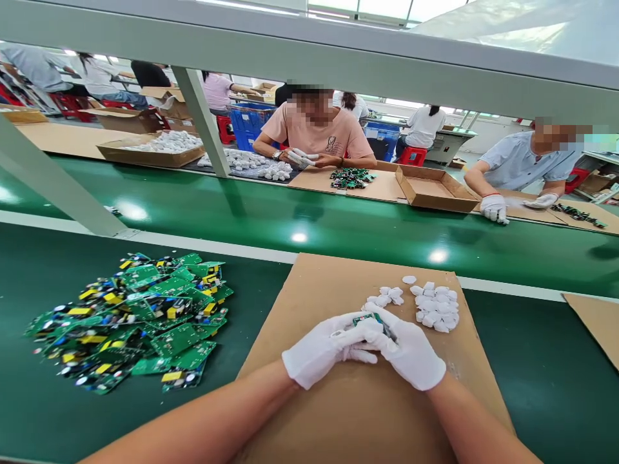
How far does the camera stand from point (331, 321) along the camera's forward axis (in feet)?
0.926

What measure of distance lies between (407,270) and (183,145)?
118.5cm

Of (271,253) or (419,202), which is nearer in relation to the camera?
(271,253)

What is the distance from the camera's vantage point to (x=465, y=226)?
0.687 meters

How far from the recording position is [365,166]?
988mm

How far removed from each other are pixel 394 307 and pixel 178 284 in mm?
376

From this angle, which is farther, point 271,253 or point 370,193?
point 370,193

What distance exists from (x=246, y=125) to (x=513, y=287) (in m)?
3.569

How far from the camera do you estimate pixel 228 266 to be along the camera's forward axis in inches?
18.84

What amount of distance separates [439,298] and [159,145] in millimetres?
1240

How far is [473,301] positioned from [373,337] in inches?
11.39

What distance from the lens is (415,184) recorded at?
958mm

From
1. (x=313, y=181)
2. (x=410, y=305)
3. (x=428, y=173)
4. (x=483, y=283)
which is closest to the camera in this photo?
(x=410, y=305)

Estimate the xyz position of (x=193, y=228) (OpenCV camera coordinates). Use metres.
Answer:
(-0.618, -0.027, 1.284)

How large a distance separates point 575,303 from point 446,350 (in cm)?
37.4

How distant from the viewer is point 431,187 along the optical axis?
0.912 meters

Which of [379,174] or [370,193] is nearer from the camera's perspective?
[370,193]

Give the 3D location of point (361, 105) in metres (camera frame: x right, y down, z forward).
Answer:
(0.692, -2.162, 2.533)

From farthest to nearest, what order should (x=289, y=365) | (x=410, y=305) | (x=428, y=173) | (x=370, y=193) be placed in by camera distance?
(x=428, y=173)
(x=370, y=193)
(x=410, y=305)
(x=289, y=365)

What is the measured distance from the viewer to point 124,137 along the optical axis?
3.434 feet

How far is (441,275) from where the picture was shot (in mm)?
415

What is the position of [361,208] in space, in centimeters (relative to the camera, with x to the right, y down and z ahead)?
(21.1, -12.6, 76.7)

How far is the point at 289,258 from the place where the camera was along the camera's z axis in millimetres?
475
